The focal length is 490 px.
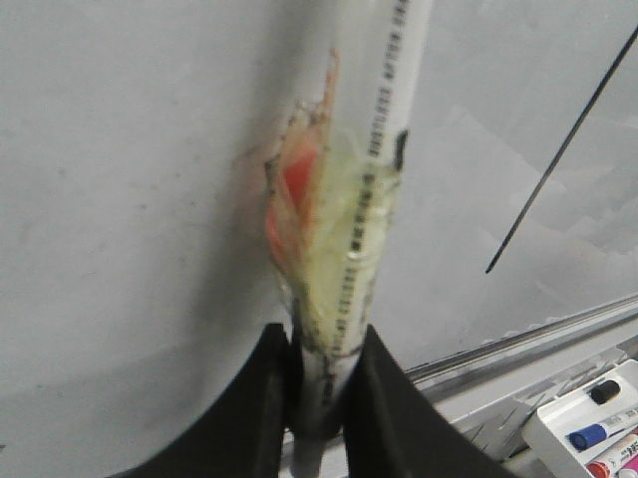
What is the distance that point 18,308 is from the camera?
86 millimetres

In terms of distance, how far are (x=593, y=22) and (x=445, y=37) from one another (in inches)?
2.16

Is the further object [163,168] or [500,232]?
[500,232]

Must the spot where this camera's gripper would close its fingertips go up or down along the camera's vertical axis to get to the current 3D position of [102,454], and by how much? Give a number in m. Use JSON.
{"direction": "down", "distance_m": 0.025}

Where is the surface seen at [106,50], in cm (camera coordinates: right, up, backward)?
(-3.0, 2.4, -7.0)

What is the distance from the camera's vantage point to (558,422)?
42.9cm

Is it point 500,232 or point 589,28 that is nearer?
point 589,28

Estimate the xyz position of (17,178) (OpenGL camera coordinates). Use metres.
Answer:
(-0.045, 0.006, -0.074)

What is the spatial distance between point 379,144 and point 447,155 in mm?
56

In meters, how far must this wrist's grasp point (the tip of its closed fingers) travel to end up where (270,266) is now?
0.025

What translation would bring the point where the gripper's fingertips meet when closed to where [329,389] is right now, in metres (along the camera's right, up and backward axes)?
(0.002, 0.000, 0.021)

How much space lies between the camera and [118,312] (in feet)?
0.323

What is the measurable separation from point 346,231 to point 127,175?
0.125 feet

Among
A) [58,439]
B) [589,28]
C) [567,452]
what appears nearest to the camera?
[58,439]

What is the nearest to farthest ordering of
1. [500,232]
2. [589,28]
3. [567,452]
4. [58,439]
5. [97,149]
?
1. [97,149]
2. [58,439]
3. [589,28]
4. [500,232]
5. [567,452]

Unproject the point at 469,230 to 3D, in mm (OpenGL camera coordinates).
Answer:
(49, -4, -160)

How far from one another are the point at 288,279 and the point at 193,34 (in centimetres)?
4.7

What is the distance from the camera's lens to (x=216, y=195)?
0.095 m

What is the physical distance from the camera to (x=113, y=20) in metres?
0.069

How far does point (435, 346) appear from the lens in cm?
20.1

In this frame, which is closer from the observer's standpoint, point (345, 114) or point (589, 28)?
point (345, 114)

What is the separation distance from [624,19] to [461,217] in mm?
71

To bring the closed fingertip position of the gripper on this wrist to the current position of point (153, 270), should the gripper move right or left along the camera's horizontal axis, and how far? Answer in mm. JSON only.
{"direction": "left", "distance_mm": 32}

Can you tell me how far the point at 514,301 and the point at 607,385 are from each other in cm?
34.7

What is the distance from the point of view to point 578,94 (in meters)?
0.148

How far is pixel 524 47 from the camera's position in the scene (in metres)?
0.122

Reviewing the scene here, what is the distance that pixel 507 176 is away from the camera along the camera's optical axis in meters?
0.153
